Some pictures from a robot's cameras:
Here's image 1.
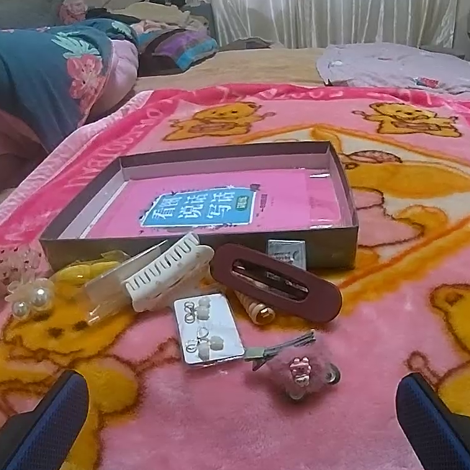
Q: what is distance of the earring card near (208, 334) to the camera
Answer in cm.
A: Roughly 26.0 cm from the viewpoint.
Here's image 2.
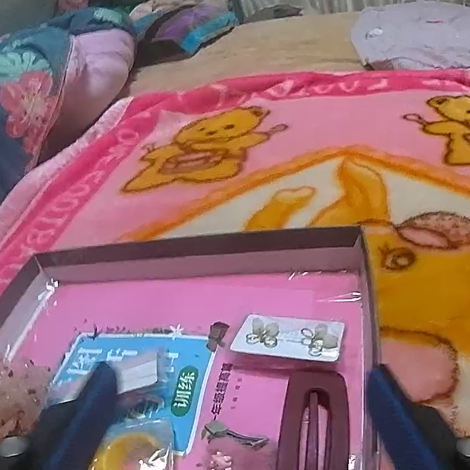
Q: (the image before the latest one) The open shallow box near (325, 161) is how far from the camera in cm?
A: Somewhere near 48.9 cm.
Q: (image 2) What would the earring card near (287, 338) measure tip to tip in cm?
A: Looks like 6.5 cm.
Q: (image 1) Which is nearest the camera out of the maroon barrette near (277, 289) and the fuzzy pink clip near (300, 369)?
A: The fuzzy pink clip is closer to the camera.
